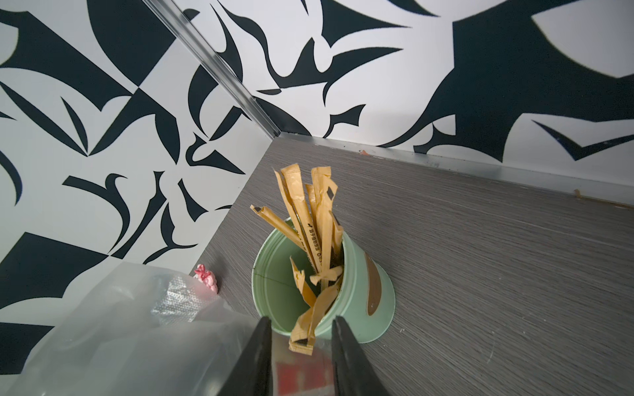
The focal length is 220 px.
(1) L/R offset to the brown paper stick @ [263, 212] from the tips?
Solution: Left by 4 cm.
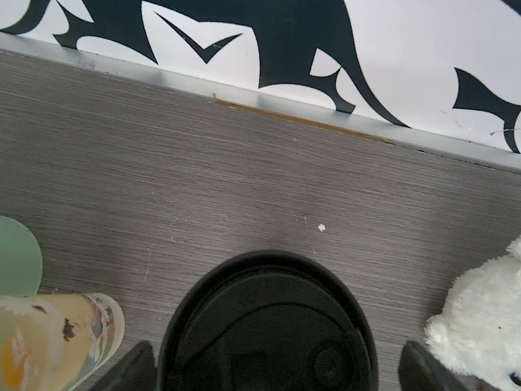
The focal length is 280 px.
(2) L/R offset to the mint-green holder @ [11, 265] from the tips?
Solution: Left by 22 cm.
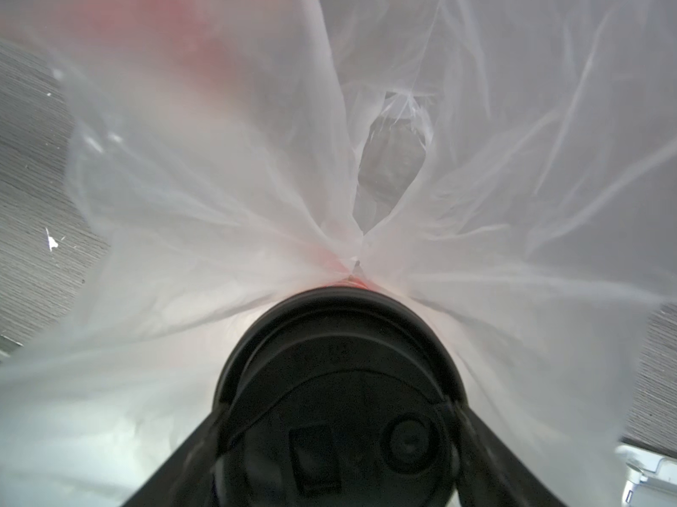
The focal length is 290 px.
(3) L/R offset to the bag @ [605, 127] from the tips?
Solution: Right by 23 cm.
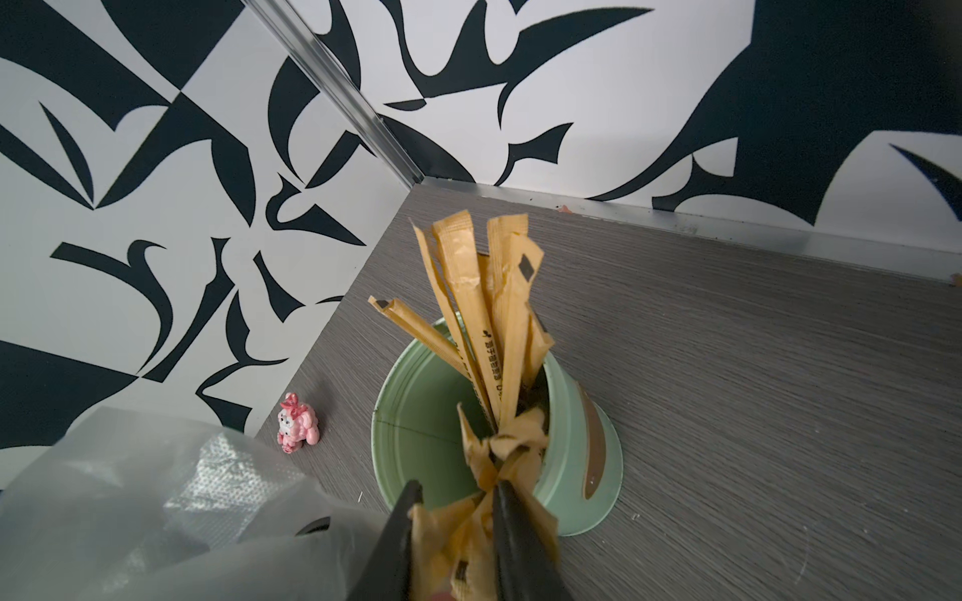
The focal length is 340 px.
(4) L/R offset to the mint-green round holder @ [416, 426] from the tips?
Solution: Left by 3 cm.
